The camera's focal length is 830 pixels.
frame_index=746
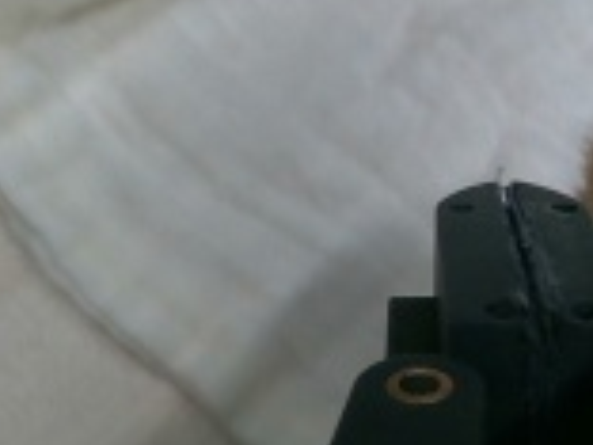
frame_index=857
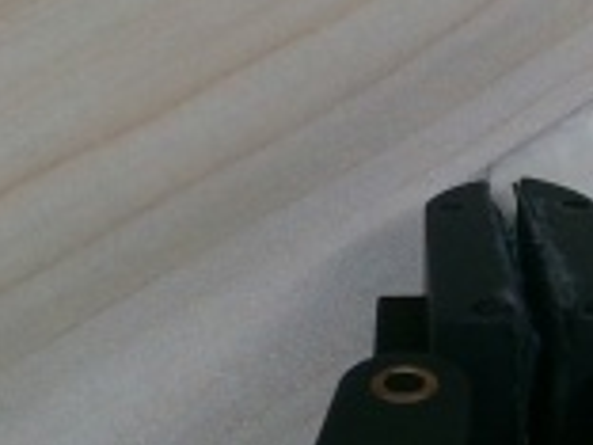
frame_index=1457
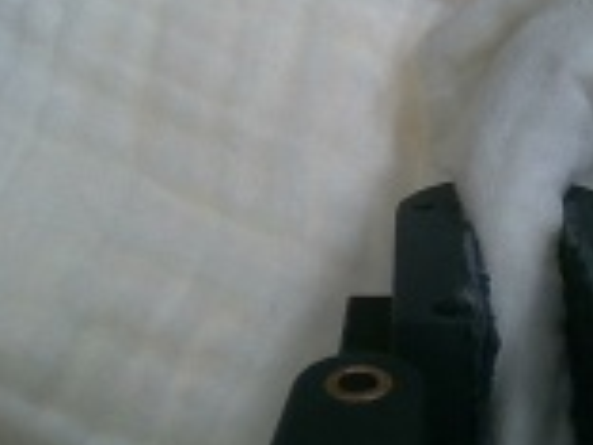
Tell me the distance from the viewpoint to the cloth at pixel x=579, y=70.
~4.3 inches
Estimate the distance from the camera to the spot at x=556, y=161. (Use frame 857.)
~4.6 inches
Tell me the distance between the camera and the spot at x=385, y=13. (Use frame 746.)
~5.6 inches
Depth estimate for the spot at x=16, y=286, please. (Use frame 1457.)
~4.7 inches
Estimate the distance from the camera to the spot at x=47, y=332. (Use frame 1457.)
~4.7 inches
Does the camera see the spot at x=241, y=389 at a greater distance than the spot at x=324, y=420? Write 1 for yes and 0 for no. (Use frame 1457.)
1
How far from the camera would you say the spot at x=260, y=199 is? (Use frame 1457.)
~5.0 inches
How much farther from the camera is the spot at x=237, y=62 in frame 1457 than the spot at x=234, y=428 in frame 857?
0.9 inches
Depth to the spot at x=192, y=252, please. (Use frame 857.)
~4.8 inches
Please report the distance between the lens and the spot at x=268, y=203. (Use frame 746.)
~5.1 inches
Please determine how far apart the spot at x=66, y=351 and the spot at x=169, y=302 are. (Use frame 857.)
~0.6 inches
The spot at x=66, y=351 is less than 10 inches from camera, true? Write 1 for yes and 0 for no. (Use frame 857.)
1
